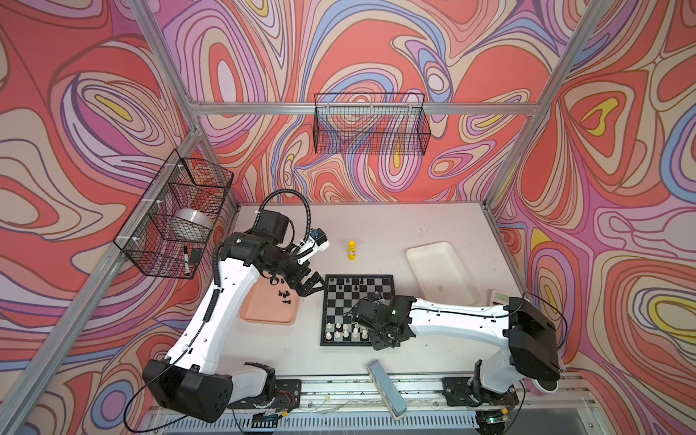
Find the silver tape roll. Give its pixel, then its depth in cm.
(194, 216), 74.8 cm
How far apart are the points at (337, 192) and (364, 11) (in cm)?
66.8
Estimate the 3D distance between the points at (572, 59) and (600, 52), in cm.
8.4
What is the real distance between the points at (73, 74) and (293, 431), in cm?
95.3
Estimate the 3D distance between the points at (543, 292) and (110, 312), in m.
1.280
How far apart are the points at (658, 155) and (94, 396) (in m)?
1.329
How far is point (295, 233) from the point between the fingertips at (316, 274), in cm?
15.7
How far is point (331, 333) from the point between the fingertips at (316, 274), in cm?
22.9
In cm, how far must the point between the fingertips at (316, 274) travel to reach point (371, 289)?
29.4
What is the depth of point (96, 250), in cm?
58.9
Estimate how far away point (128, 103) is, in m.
0.678
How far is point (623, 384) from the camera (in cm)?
65.9
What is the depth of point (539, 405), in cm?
73.7
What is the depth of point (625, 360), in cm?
65.0
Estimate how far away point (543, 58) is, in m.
0.833
